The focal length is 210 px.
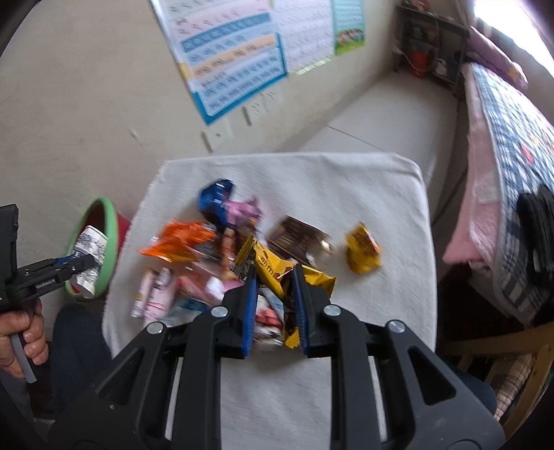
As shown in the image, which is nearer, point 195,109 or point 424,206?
point 424,206

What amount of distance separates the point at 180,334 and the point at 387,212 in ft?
1.02

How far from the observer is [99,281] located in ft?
0.93

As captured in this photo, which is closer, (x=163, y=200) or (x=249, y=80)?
(x=163, y=200)

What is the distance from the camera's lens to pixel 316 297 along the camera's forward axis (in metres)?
0.09

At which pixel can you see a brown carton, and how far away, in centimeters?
(298, 239), 28.1 centimeters

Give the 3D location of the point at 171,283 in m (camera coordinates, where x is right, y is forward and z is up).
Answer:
(-0.152, 0.274, -0.097)

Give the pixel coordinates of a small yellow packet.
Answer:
(362,253)

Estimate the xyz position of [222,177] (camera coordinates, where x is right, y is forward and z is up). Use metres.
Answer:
(-0.099, 0.385, 0.073)

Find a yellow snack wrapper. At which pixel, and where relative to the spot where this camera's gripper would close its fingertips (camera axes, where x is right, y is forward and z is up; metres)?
[277, 273], offset (0.000, -0.014, 0.005)

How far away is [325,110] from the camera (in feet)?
3.40

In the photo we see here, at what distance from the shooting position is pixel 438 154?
879mm

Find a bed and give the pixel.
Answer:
(512,173)

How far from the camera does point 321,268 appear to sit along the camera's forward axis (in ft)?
0.89

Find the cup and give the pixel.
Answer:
(88, 249)

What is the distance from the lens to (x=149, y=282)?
268 mm

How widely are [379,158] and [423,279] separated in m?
0.22

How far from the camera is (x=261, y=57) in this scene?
573 mm

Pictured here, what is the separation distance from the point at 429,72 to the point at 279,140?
1798 mm

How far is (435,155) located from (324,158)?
3.147 feet

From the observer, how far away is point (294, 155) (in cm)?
38.1

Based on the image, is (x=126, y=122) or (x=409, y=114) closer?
(x=126, y=122)
